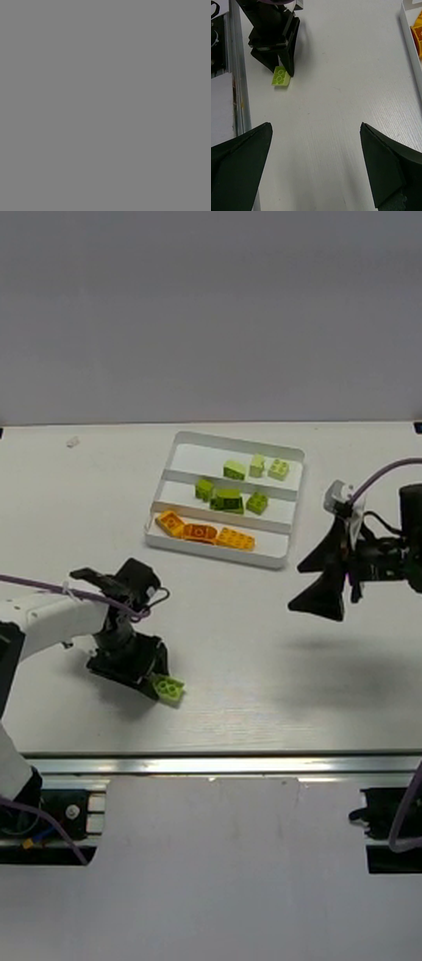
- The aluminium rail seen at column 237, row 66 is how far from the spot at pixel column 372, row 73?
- 13.7 in
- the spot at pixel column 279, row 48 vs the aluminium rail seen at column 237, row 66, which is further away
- the aluminium rail seen at column 237, row 66
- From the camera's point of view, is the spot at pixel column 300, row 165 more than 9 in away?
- yes
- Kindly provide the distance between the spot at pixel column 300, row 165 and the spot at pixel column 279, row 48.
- 8.7 in
